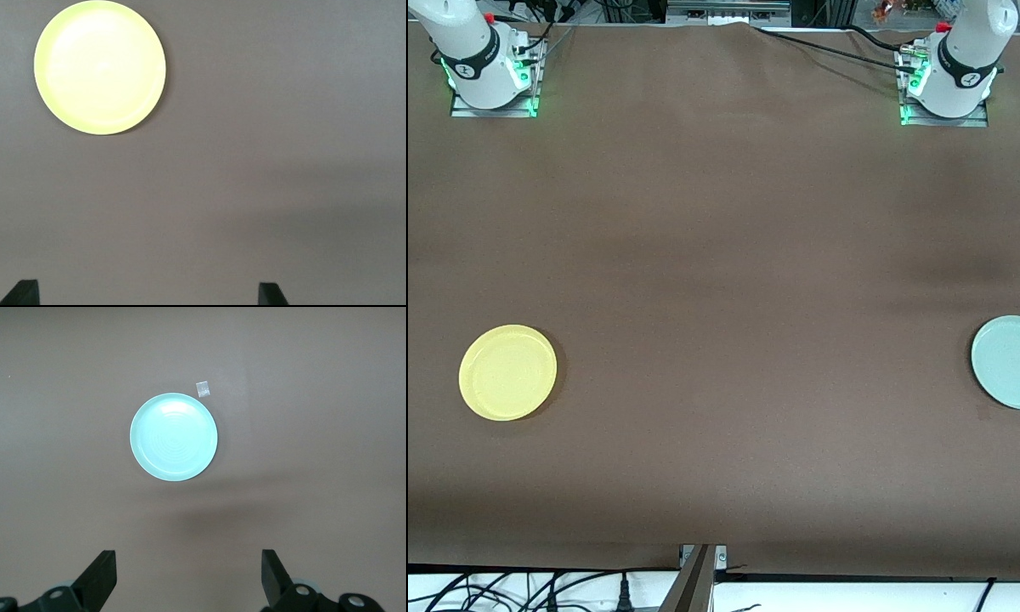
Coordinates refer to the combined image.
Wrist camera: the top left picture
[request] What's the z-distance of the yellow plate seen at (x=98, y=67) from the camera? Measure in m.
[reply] 0.521 m
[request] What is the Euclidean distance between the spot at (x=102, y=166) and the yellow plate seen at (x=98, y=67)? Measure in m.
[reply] 0.147 m
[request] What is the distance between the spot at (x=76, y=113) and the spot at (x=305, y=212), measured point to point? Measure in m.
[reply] 0.375 m
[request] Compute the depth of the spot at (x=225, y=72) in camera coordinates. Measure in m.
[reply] 0.543 m
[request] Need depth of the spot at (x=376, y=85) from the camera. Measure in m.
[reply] 0.562 m
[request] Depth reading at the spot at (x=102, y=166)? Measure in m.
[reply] 0.551 m
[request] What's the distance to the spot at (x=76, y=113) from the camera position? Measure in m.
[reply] 0.527 m
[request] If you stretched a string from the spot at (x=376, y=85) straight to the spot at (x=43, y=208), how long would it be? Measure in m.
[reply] 0.531 m
